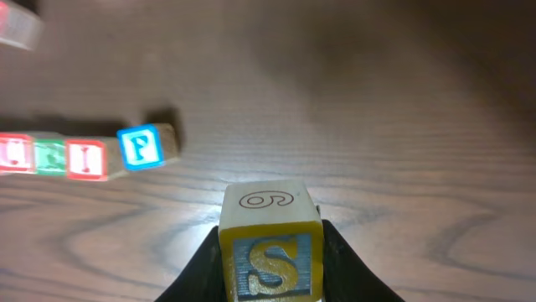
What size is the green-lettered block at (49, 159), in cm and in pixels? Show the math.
True size ≈ 2.7 cm
Endpoints: (49, 139), (49, 174)
Size in pixels = 174 - 139 = 35 px
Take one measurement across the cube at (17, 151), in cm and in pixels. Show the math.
True size ≈ 3.0 cm
Endpoints: (17, 133), (17, 172)
Size in pixels = 172 - 133 = 39 px
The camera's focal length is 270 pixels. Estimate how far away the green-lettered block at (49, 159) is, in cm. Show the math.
Depth = focal length · true size / size in pixels = 270 · 2.7 / 35 = 20.8 cm
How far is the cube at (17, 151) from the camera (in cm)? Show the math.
Depth = focal length · true size / size in pixels = 270 · 3.0 / 39 = 20.8 cm
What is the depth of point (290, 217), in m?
0.078
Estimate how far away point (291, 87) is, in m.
0.213
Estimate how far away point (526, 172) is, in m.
0.202
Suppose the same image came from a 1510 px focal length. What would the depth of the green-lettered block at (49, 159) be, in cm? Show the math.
Depth = focal length · true size / size in pixels = 1510 · 2.7 / 35 = 116.5 cm
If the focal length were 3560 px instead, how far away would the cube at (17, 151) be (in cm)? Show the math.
Depth = focal length · true size / size in pixels = 3560 · 3.0 / 39 = 273.8 cm
